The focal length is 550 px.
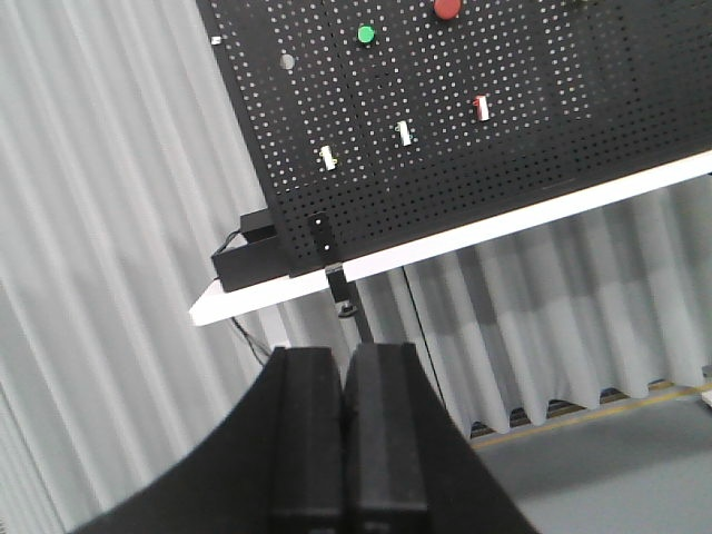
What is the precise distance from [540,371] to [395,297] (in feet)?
1.65

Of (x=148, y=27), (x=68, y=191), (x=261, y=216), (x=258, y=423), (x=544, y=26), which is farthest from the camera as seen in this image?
(x=68, y=191)

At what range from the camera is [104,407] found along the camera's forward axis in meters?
1.71

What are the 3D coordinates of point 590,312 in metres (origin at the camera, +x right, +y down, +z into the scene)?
(0.733, 0.208, 1.646)

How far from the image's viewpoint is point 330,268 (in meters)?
0.88

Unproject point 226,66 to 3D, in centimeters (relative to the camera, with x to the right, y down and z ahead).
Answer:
(-17.8, -26.7, 83.7)

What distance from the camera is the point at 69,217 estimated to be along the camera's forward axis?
1.61 metres

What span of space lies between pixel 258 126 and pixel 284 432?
80.4 centimetres

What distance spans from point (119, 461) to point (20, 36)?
4.185 ft

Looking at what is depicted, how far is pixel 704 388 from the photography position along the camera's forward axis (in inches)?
63.14

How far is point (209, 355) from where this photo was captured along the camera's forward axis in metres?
1.64

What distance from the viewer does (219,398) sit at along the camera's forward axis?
1.66m

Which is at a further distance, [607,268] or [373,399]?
[607,268]

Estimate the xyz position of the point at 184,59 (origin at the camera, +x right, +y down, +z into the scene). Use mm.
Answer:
(-435, -498, 1504)

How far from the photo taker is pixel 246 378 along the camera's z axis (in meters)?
1.70

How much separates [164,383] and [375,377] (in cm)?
168.4

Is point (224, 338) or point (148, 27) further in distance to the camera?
point (224, 338)

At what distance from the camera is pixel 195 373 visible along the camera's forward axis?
1.68 meters

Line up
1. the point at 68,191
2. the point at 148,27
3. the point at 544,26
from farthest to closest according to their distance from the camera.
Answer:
the point at 68,191 > the point at 148,27 > the point at 544,26

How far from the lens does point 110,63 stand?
1514 millimetres

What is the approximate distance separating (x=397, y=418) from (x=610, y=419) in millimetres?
1774

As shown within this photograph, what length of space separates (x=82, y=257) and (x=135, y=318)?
23.8 cm

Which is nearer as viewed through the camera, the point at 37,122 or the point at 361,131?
the point at 361,131
